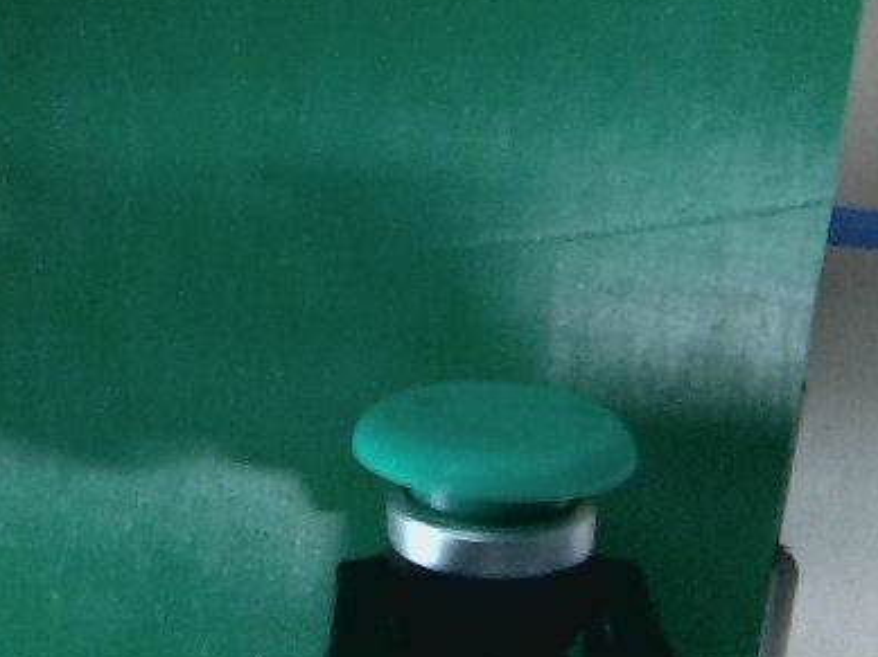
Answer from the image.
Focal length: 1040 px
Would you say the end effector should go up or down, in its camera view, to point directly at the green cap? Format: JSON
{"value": "up"}
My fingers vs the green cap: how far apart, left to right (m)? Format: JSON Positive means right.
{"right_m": -0.003}
